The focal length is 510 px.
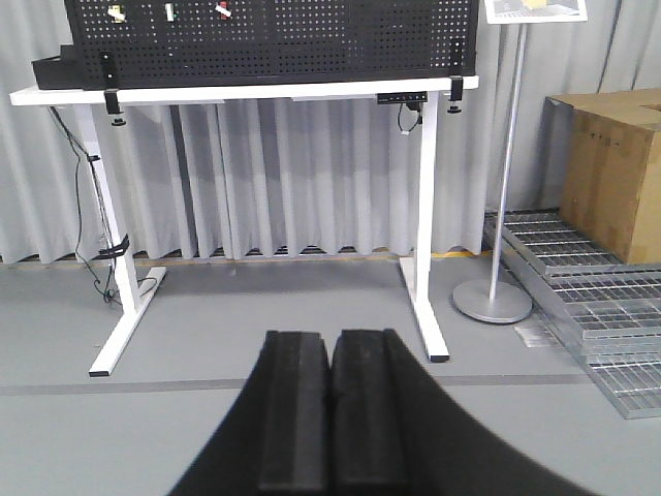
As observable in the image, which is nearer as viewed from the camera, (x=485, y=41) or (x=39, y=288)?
(x=485, y=41)

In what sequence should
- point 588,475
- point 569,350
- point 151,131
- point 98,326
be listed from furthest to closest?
point 151,131 → point 98,326 → point 569,350 → point 588,475

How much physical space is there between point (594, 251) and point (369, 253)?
2.878 ft

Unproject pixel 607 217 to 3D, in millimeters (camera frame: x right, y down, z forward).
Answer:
(956, -47, 1781)

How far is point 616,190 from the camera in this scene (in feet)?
5.647

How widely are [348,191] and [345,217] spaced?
0.123m

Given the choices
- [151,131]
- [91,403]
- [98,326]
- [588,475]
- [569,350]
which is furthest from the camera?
[151,131]

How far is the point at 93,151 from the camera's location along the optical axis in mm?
1588

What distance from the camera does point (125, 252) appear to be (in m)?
1.764

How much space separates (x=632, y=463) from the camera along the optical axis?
3.972ft

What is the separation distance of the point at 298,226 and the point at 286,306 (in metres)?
0.426

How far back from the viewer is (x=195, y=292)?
6.637 ft

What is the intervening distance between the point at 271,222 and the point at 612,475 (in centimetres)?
149.6

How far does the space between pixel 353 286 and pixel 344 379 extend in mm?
1952

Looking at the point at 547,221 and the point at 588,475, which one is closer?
the point at 588,475

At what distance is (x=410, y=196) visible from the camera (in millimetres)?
2160

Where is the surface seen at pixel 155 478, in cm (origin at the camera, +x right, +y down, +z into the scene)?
(-41.0, 58.1, 120.6)

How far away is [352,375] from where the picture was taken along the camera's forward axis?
0.098 metres

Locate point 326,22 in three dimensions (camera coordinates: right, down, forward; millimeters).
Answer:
(-9, -509, 1250)

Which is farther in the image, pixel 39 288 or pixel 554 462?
pixel 39 288

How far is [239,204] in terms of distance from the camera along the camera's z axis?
7.096 ft

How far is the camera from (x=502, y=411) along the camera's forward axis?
1385 mm

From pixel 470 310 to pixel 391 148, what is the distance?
715 millimetres
